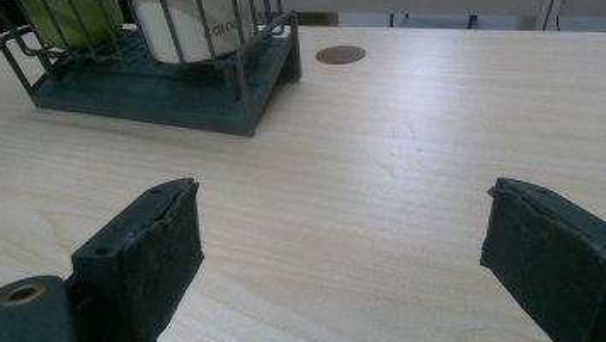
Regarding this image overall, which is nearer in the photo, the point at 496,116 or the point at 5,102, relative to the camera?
the point at 496,116

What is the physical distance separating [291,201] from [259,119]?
9.7cm

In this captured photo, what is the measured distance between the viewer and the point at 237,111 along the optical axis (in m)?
0.262

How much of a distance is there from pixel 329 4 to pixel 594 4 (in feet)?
3.101

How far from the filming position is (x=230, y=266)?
175 mm

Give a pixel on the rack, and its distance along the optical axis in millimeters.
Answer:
[152,79], 303 millimeters

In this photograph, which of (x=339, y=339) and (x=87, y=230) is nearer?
(x=339, y=339)

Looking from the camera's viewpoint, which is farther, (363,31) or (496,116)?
(363,31)

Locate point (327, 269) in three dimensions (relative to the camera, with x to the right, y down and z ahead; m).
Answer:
(0.011, 0.045, 0.169)

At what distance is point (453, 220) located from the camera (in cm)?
18.4

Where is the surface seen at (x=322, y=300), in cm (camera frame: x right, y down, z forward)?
(0.8, 5.5, 15.6)

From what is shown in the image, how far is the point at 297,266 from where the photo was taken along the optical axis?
6.75 inches

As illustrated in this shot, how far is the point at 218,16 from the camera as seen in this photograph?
0.779ft

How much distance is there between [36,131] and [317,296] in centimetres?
27.7

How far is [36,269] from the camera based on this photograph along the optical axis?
0.604 feet

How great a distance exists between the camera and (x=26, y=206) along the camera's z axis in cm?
22.5

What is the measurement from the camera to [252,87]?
10.55 inches

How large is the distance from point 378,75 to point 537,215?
263 millimetres
